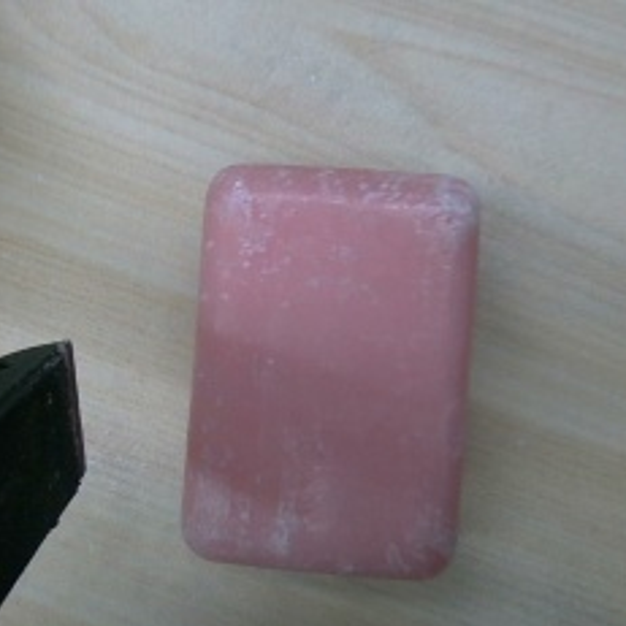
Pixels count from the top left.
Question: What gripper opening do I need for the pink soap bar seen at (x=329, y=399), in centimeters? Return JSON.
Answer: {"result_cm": 4.9}

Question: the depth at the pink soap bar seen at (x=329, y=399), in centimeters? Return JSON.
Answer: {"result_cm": 10.8}

